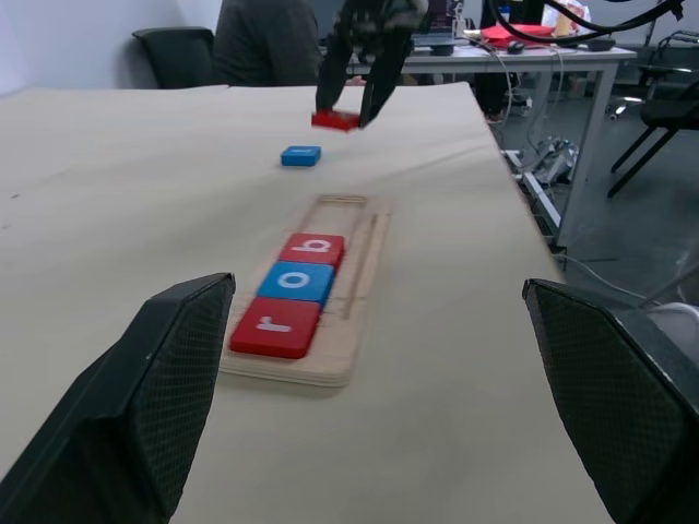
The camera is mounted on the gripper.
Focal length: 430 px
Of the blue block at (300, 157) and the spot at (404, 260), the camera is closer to the spot at (404, 260).
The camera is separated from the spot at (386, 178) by 33.7 centimeters.
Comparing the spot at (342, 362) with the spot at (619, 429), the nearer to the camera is the spot at (619, 429).
